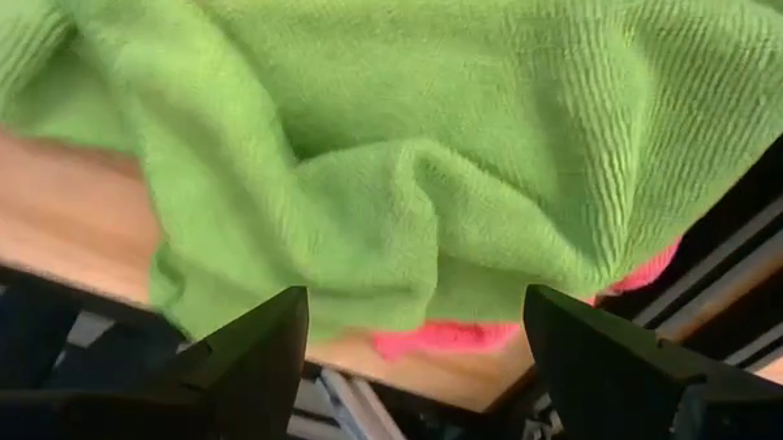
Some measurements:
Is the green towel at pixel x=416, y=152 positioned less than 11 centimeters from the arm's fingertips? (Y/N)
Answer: Y
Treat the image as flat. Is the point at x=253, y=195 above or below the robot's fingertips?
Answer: In the image, the point at x=253, y=195 is above the robot's fingertips.
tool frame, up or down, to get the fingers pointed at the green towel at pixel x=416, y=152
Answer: It's up.
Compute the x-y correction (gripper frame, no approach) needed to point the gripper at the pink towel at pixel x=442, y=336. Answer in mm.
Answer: Go 18 millimeters to the right and 61 millimeters down.
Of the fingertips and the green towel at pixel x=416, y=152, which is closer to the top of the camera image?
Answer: The green towel at pixel x=416, y=152 is closer to the top edge than the fingertips.
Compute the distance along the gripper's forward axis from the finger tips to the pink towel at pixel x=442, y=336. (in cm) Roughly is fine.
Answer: Estimated 7 centimeters.
